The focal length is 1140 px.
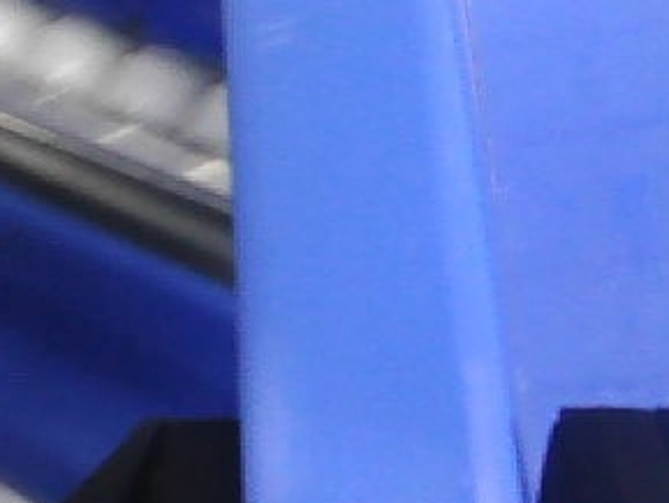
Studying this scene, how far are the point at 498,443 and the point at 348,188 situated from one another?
0.096 feet

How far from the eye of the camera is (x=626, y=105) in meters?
0.279

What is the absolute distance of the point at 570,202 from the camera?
0.905 ft

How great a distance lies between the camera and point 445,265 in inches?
4.29

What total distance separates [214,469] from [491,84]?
0.653 ft

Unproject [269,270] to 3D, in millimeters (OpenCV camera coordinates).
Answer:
(-6, 2, 111)

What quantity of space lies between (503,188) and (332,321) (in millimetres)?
176

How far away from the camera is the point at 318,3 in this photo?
0.118m

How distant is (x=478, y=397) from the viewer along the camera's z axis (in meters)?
0.102

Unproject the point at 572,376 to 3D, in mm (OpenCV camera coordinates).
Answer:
(54, 28, 261)

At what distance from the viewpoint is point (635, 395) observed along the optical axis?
0.257m

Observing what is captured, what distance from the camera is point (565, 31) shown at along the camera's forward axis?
0.287m

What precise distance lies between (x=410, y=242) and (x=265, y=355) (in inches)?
0.70

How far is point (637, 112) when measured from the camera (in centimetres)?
27.8

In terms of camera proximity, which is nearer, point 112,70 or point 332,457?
point 332,457

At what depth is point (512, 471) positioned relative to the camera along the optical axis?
3.91 inches

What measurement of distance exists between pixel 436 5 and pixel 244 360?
0.044 metres

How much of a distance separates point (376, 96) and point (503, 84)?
17.7 centimetres

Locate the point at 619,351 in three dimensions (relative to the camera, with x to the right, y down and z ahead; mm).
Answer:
(65, 23, 263)

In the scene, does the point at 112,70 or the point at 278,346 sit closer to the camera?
the point at 278,346
